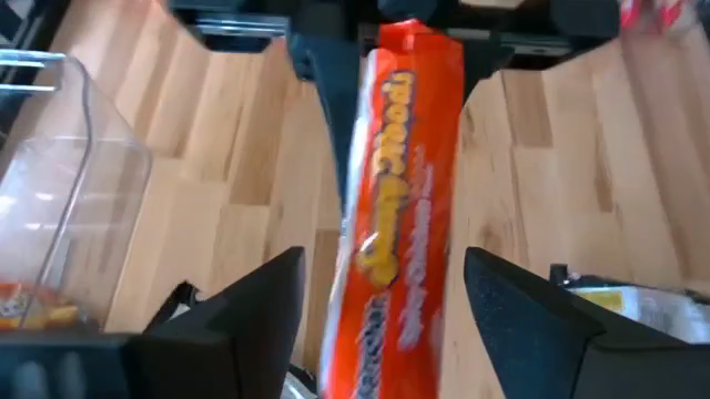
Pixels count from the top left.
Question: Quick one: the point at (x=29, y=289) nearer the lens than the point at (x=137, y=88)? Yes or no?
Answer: Yes

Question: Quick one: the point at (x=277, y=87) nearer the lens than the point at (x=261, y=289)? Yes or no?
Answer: No

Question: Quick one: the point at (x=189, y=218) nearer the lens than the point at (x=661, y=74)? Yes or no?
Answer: Yes

